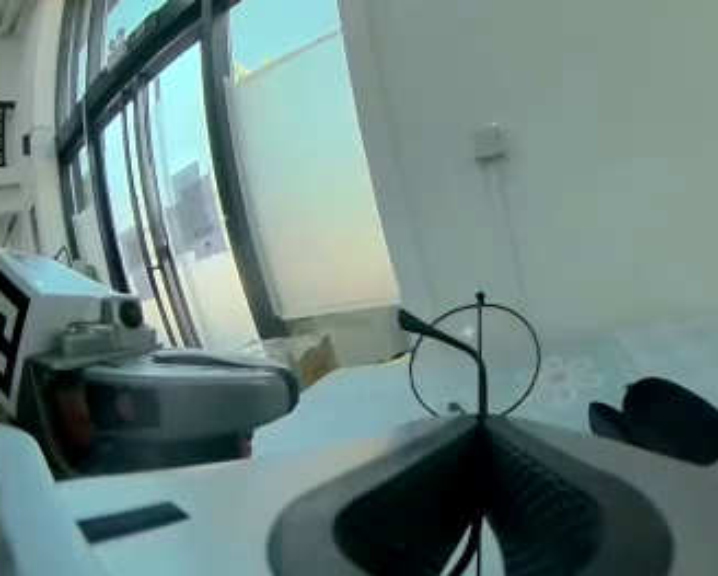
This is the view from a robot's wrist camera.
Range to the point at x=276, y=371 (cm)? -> 18.4 centimeters.
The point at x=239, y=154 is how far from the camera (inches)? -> 68.7 inches.
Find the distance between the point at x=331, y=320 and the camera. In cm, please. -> 176.5 centimeters.
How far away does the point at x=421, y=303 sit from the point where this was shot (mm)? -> 1021 millimeters.
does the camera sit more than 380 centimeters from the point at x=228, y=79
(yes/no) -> No.
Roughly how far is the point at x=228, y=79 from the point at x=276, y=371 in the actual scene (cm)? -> 199.9 centimeters.
